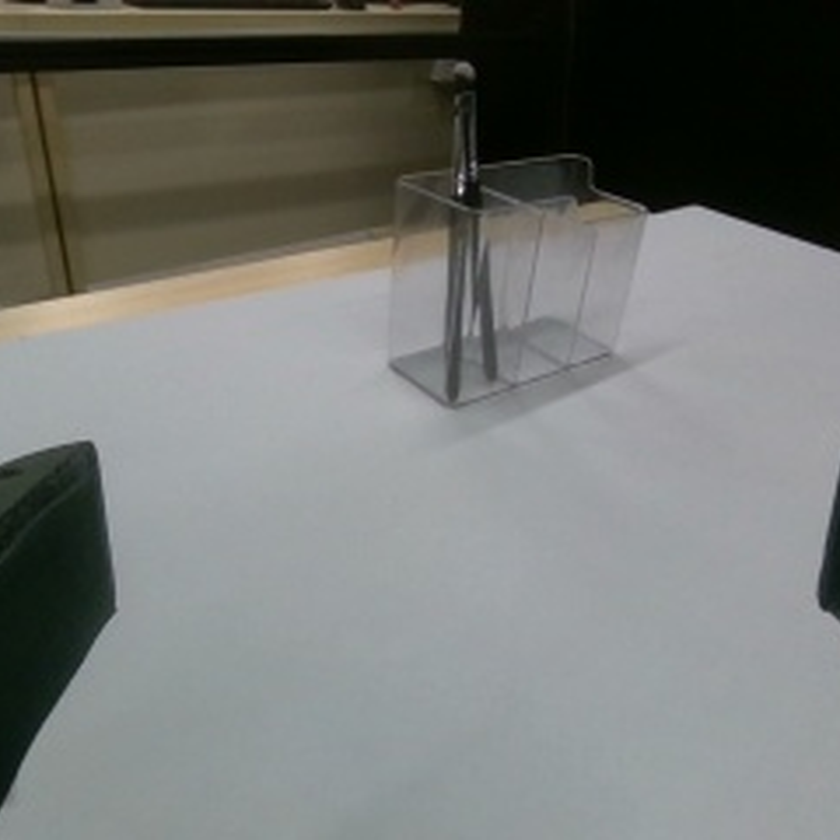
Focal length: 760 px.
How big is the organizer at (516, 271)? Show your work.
Actual size ≈ 11.9 cm
Edge pixels: (518, 162), (518, 383)
Size in the image = 383 - 162 = 221 px
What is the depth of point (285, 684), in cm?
23.3
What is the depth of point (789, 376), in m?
0.428
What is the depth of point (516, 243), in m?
0.346
